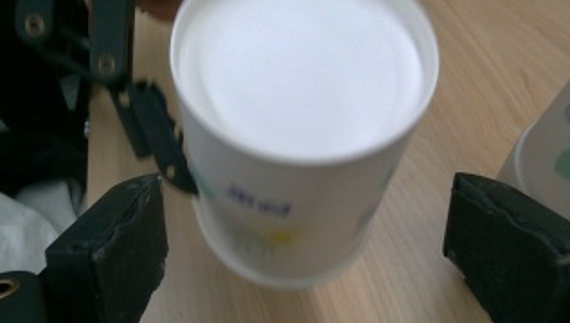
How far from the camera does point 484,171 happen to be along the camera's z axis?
261mm

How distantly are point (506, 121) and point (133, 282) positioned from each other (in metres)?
0.282

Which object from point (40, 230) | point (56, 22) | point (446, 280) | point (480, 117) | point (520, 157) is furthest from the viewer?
point (480, 117)

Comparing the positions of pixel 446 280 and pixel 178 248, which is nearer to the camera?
pixel 446 280

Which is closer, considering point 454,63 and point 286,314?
point 286,314

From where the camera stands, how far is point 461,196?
0.088 metres

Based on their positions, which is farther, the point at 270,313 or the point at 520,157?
the point at 270,313

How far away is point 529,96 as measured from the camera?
0.291 metres

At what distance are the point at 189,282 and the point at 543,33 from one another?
337mm

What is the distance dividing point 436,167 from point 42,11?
23.7cm

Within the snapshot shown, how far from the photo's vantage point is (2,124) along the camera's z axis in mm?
301

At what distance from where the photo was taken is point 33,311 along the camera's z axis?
0.187ft

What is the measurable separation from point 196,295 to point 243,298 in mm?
31

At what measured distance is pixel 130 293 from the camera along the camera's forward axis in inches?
2.98

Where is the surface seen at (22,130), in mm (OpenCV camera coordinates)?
(-210, -25, 307)

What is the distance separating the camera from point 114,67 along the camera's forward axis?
12.0 cm

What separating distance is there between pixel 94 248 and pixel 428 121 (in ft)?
0.883

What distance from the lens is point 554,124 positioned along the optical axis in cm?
13.2

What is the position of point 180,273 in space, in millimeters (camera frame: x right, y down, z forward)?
(-68, 74, 252)

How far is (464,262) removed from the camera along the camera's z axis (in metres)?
0.088

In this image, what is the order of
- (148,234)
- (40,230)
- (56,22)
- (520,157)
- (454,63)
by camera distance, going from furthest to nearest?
(454,63)
(40,230)
(520,157)
(56,22)
(148,234)

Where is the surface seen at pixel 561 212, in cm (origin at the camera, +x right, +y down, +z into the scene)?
(9.4, 1.7, 13.4)

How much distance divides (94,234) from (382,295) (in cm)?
19.2
